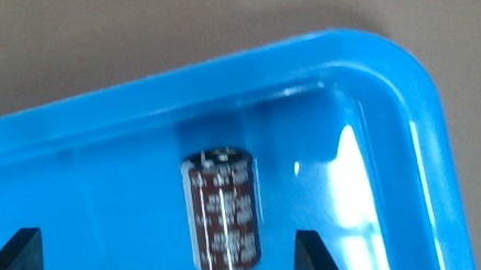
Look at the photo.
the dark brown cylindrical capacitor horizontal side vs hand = right
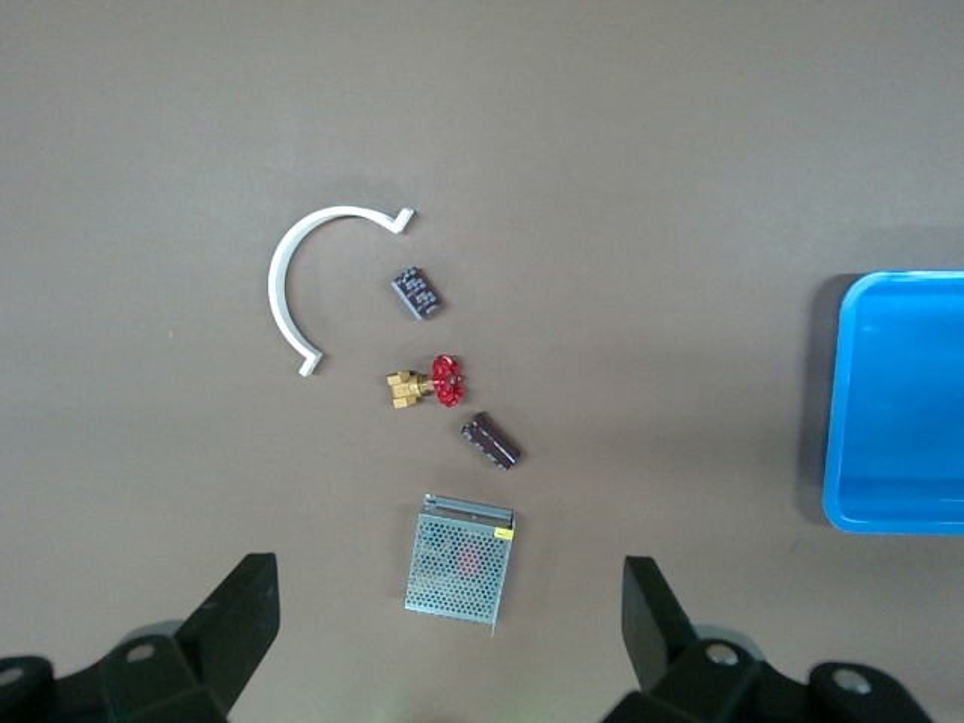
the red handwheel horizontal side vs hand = left
